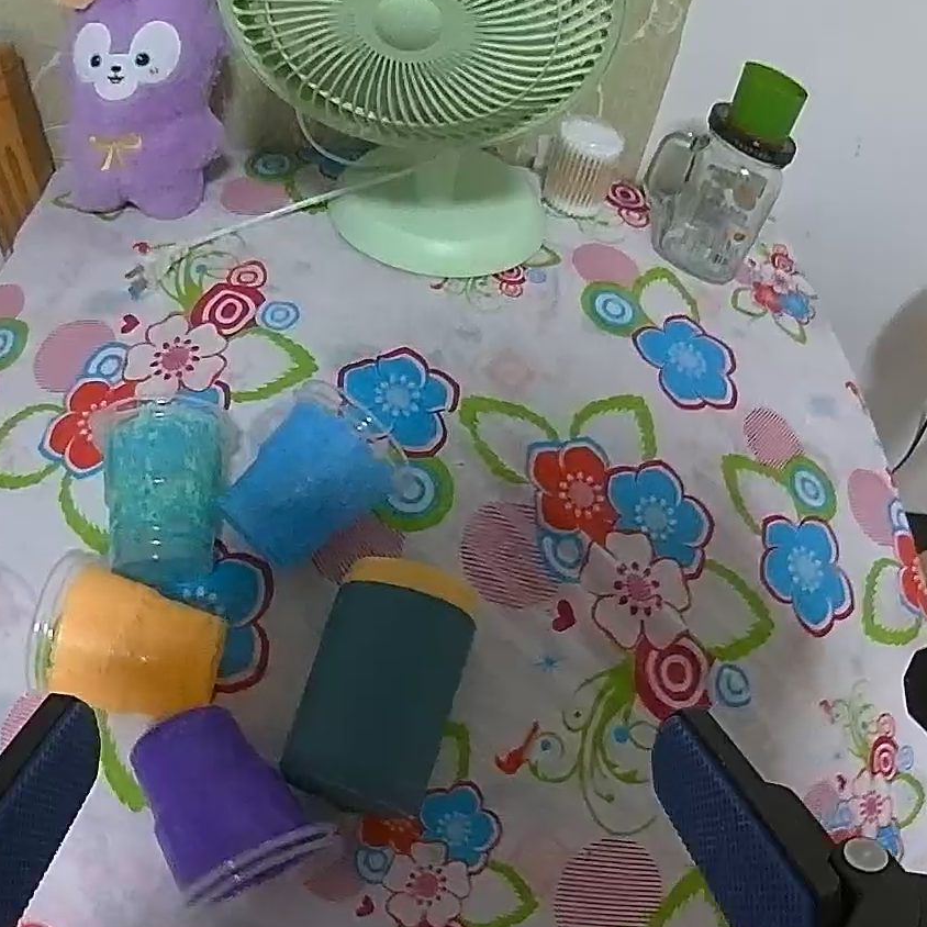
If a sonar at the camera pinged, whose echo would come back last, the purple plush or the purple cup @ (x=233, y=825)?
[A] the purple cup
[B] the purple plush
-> B
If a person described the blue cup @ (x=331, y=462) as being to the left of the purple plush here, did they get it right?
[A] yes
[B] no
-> B
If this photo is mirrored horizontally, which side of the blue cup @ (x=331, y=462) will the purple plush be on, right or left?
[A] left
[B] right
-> B
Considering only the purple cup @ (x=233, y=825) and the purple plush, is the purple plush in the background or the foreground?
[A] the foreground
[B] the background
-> B
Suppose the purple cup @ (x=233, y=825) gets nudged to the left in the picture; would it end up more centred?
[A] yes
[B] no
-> B
